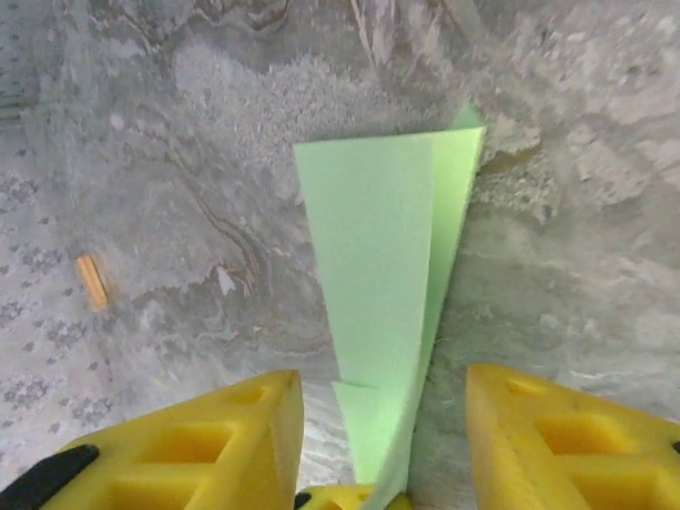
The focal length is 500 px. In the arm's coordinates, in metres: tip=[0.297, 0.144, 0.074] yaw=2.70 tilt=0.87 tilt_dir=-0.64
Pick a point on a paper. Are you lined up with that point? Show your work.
Paper: pixel (387, 197)
Where the gripper would land if lowered vertically: (558, 291)
Offset right in the image ~ -0.064 m
Offset up in the image ~ 0.013 m
Image right, in the arm's axes = (cos(yaw), sin(yaw)) = (cos(2.70), sin(2.70)) = (-0.904, 0.427)
Image up, in the arm's axes = (-sin(yaw), cos(yaw)) = (-0.427, -0.904)
Move = offset right * image right + offset up * image up = -0.064 * (-0.904, 0.427) + 0.013 * (-0.427, -0.904) = (0.052, -0.039) m
New position = tip + move = (0.297, 0.144) + (0.052, -0.039) = (0.349, 0.105) m
Length of the move = sqrt(0.052**2 + (-0.039)**2) = 0.065 m
Lined up (within 0.02 m)? 0.065 >= 0.02, so no
